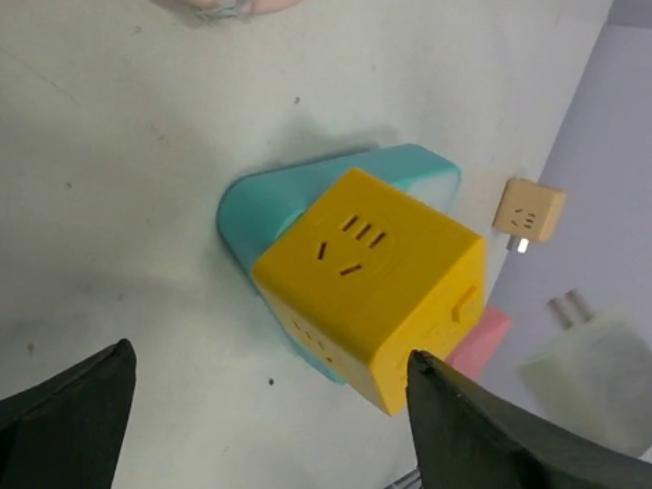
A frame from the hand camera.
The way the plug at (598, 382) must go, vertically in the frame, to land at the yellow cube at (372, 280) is up.
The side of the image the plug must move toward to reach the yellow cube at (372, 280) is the left.
